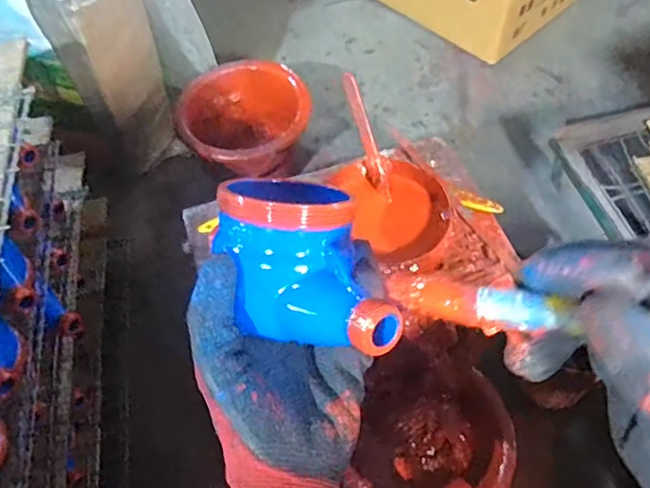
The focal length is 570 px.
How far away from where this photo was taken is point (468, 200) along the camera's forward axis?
77.0 centimetres

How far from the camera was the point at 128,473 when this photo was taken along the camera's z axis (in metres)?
0.82

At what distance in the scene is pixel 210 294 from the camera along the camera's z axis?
28.4 centimetres

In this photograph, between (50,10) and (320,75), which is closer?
(50,10)

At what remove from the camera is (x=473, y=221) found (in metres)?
0.75

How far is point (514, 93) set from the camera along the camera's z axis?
3.822 ft

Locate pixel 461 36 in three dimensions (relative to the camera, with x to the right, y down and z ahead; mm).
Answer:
(281, -428, 1189)

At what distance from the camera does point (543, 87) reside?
1.16 metres

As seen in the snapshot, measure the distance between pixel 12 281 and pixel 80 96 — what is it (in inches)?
18.33

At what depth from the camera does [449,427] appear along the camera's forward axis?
754mm

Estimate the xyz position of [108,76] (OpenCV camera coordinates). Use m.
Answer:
(-0.341, -0.263, 0.896)

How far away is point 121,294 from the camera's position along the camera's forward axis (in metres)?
0.92

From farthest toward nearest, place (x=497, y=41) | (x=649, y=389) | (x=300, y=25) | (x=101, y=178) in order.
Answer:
(x=300, y=25) > (x=497, y=41) > (x=101, y=178) > (x=649, y=389)

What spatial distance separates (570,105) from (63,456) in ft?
3.41

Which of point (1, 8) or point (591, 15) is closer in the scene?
point (1, 8)

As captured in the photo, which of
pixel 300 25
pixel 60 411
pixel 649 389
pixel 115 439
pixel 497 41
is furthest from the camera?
pixel 300 25

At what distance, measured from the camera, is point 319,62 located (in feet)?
3.93

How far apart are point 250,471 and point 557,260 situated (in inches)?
6.66

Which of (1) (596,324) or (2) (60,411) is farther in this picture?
(2) (60,411)

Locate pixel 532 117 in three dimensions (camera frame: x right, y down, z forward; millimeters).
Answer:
(403, -246, 1121)

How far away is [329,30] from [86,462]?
1.00 meters

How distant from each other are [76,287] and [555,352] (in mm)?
685

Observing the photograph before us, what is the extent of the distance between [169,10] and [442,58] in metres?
0.58
